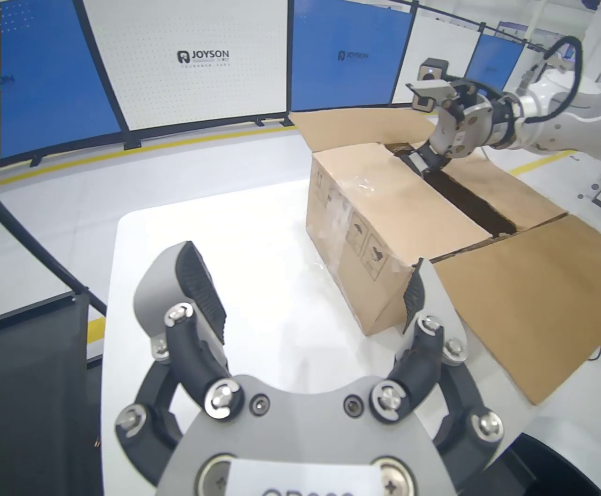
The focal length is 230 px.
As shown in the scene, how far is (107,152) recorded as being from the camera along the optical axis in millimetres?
1784

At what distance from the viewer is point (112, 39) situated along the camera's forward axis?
1361 millimetres

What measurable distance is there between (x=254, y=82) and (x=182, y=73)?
62.4cm

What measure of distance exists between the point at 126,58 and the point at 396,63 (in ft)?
9.09

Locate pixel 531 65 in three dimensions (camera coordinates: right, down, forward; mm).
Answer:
(4122, -3365, 3518)

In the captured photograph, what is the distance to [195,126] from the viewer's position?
6.710ft

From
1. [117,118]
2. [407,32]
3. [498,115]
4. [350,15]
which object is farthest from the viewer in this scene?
[407,32]

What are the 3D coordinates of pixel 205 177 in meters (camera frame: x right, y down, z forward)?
(-0.756, -0.523, 1.648)

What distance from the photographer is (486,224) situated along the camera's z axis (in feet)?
0.98

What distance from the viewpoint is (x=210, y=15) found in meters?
1.55

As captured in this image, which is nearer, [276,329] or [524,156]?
[276,329]

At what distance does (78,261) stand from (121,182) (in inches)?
28.07

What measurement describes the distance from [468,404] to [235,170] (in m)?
1.91

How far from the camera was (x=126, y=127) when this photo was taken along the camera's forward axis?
1764 mm

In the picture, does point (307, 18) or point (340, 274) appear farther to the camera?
point (307, 18)

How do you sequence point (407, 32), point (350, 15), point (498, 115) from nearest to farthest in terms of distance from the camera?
point (498, 115)
point (350, 15)
point (407, 32)

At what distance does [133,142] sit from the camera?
1867 millimetres

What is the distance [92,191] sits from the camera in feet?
4.74

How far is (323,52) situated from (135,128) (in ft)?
6.23

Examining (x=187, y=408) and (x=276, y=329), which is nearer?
(x=187, y=408)

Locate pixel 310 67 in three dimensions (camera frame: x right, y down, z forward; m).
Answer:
(0.034, -1.819, 2.195)

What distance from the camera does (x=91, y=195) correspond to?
4.656 ft

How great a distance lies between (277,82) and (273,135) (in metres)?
0.50
